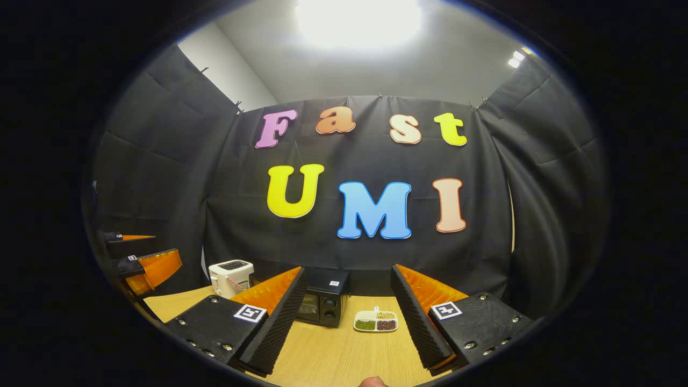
the oven at column 323, row 303 → the small divided dish at column 375, row 322 length ... 22.5 centimetres.
which farther the toaster at column 230, row 277 or the surface at column 257, row 174 ... The surface at column 257, row 174.
true distance the toaster at column 230, row 277 to the surface at column 411, row 133 ... 115.4 centimetres.
the small divided dish at column 375, row 322 depth ... 45.0 centimetres.
